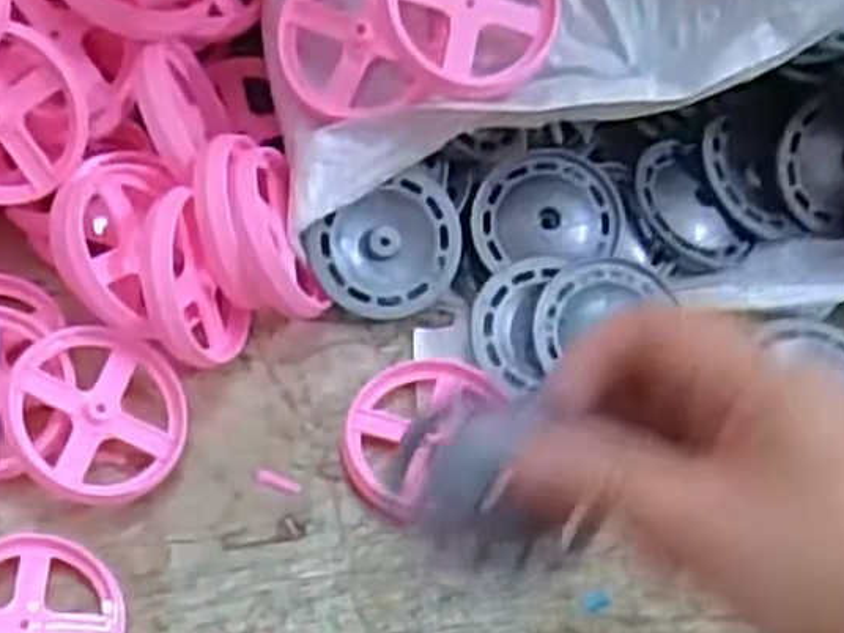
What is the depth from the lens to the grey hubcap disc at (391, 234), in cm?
43.0
